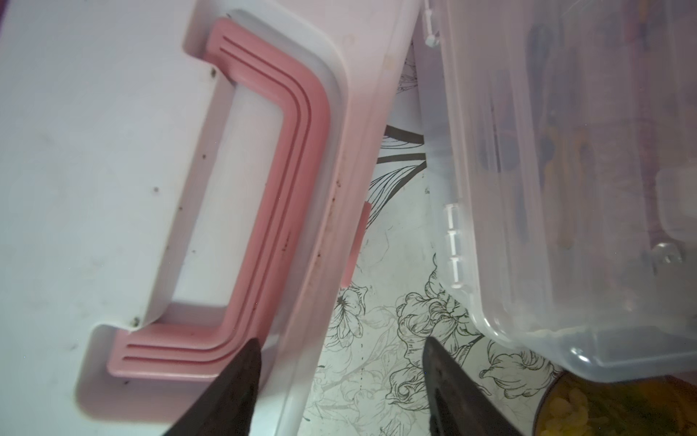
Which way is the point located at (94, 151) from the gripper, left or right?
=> Left.
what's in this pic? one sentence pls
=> A wrist-camera view of a white plastic item with a pink handle next to a translucent plastic container, on a pale surface with a dark floral line pattern.
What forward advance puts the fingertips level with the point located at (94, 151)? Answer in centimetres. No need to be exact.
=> 2 centimetres.
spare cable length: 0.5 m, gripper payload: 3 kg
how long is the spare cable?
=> The spare cable is 0.5 m long.
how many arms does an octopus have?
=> Eight arms
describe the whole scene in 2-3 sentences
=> A large white plastic piece with a pink angular handle fills the left side, and a clear plastic container sits at the upper right. Both are over a pale surface printed with dark floral line art, and part of something round and yellowish shows in the bottom right corner. Two dark gripper fingers poke in from the bottom edge.
